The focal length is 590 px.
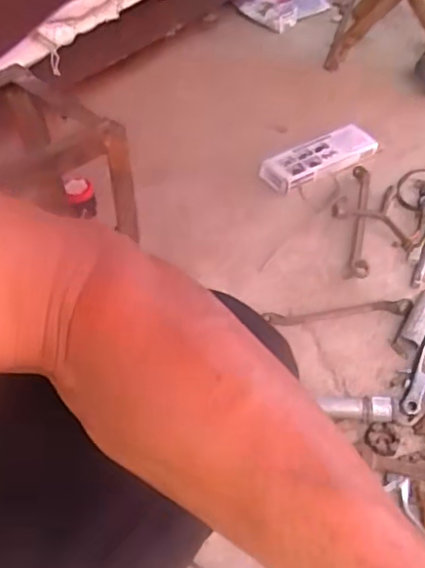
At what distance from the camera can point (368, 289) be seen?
0.900 meters

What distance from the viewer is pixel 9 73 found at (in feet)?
2.662

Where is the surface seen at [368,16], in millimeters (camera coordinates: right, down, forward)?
(335, -563, 1305)

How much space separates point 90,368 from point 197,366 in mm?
49

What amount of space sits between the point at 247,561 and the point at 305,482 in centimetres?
47.1

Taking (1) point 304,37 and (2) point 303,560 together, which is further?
(1) point 304,37

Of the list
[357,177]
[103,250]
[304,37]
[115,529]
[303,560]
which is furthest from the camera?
[304,37]

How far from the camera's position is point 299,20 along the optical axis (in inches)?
60.38

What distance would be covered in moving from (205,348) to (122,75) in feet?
3.853

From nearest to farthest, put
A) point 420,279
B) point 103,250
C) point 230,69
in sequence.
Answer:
1. point 103,250
2. point 420,279
3. point 230,69

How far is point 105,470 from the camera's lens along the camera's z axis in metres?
0.374

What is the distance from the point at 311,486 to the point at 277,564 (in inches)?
1.48

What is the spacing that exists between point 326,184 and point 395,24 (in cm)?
54.0

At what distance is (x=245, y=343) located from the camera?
250 mm

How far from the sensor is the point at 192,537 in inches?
14.19

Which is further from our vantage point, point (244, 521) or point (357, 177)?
point (357, 177)

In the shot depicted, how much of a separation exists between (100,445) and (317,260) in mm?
725

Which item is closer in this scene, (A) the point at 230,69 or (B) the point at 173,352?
(B) the point at 173,352

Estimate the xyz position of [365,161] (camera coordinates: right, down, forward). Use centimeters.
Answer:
(28.4, -22.5, 111.1)

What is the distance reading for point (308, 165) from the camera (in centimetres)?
109.0

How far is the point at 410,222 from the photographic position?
0.996 meters

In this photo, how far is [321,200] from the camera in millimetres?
1049

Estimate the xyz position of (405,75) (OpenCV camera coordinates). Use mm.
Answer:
(412, -439, 1288)
